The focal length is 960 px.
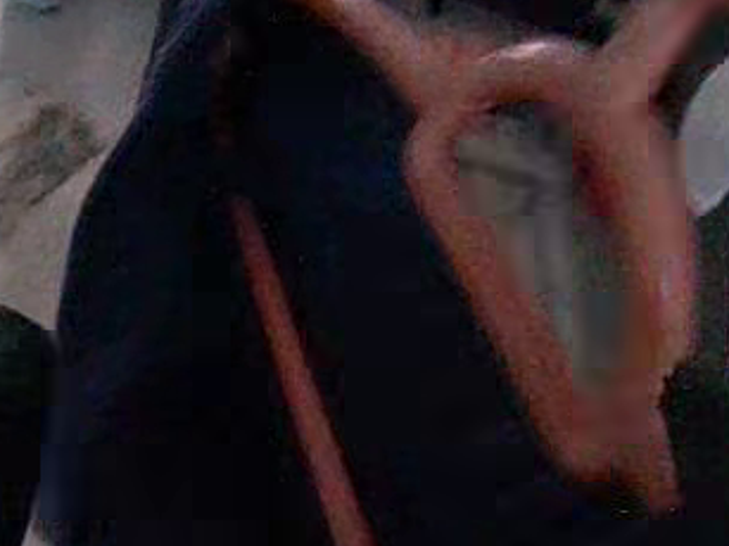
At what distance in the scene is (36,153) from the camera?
1.134 meters

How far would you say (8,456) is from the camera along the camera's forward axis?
3.36 inches

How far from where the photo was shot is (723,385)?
0.093 m

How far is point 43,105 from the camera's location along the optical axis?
3.915ft

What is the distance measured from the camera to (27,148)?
1.136 m
